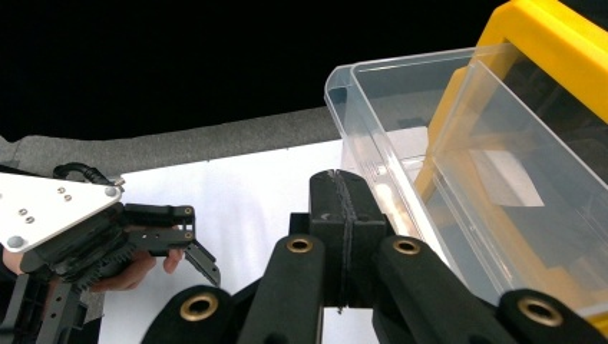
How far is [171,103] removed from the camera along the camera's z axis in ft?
3.752

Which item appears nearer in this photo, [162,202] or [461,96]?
[461,96]

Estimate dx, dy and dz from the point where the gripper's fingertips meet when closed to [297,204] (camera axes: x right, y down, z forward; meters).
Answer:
(-0.018, 0.039, 0.331)

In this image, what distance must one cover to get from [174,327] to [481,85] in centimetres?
16.5

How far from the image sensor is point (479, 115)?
159 mm

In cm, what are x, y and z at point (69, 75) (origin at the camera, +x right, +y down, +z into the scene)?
(-74.0, -30.5, 97.7)

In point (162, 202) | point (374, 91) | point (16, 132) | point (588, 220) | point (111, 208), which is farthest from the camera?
point (16, 132)

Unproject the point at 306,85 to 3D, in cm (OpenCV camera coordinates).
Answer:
(0.9, -33.1, 119.5)

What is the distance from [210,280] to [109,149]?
4.118 ft

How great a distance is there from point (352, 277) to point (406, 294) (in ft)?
0.080

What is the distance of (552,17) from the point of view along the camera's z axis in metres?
0.132

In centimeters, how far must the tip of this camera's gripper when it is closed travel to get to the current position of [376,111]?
7.4

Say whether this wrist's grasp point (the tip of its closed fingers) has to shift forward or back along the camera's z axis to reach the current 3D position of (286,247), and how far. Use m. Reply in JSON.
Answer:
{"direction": "back", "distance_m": 0.042}

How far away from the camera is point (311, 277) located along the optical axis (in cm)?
6.1

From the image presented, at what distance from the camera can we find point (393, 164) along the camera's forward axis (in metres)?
0.108

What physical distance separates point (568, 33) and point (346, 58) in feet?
3.452

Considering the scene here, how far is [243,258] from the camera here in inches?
15.45

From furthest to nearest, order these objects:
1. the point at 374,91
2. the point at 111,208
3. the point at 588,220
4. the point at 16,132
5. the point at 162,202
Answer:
the point at 16,132 > the point at 162,202 > the point at 111,208 > the point at 374,91 > the point at 588,220

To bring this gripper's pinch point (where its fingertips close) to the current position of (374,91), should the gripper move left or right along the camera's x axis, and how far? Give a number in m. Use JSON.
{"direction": "right", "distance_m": 0.027}

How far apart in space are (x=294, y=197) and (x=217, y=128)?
0.985m

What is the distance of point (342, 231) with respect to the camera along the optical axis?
80mm

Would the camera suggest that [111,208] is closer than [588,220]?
No

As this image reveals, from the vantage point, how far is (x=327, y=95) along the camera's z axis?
0.142m

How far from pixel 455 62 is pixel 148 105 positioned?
1181 mm

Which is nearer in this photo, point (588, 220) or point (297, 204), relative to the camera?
point (588, 220)

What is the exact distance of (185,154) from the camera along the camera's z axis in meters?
1.263

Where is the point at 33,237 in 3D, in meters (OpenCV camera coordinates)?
(-0.163, 0.040, 0.187)
